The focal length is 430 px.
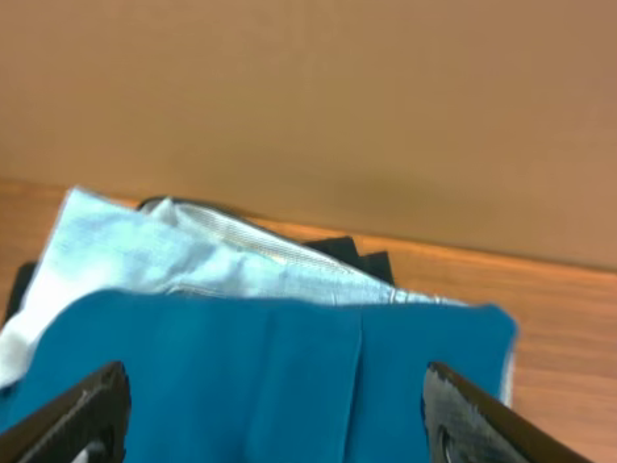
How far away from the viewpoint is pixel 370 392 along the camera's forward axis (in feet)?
0.625

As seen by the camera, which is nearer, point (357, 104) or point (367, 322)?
point (367, 322)

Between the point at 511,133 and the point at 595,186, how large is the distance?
0.084m

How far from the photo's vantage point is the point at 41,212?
378 mm

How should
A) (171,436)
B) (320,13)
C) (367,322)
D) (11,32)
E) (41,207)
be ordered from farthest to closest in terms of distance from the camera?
(41,207), (11,32), (320,13), (367,322), (171,436)

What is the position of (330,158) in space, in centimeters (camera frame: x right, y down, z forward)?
(1.6, -5.5, 32.5)

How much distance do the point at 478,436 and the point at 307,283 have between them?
0.201 m

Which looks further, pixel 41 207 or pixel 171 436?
pixel 41 207

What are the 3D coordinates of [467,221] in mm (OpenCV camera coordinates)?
(131, -8, 364)

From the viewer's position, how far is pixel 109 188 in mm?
388

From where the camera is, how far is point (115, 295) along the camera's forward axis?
210mm

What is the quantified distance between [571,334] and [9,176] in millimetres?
516

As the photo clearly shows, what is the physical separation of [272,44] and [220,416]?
207 millimetres

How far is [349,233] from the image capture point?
0.392 metres

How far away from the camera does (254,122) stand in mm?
306

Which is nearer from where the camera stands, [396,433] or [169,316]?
[396,433]

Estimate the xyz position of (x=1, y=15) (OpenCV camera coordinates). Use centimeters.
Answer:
(-19.7, -13.9, 25.8)

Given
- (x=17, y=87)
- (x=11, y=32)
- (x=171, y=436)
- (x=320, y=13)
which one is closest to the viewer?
(x=171, y=436)

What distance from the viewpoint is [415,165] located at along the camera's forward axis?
12.61 inches

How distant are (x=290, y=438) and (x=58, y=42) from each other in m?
0.280

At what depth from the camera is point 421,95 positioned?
0.273 meters

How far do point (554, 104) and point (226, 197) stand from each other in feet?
0.830

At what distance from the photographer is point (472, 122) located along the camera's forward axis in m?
0.285
